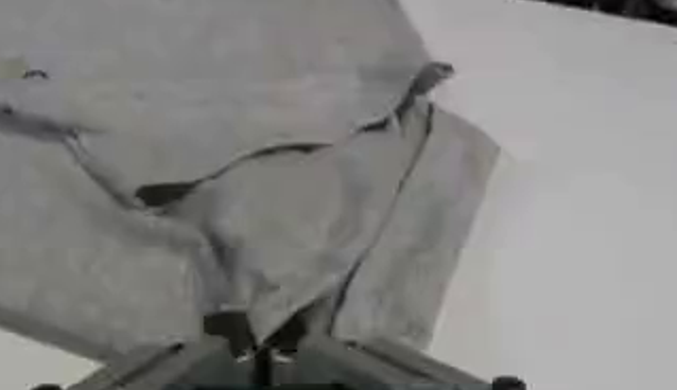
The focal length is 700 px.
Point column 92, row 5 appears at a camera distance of 38.8 centimetres.
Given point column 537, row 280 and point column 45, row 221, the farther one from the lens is point column 537, row 280.
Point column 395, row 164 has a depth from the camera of 31.5 centimetres.
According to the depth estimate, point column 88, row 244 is 24.0 centimetres from the camera.
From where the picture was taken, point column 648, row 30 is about 54.7 centimetres away.
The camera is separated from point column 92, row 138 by 28.1 centimetres.
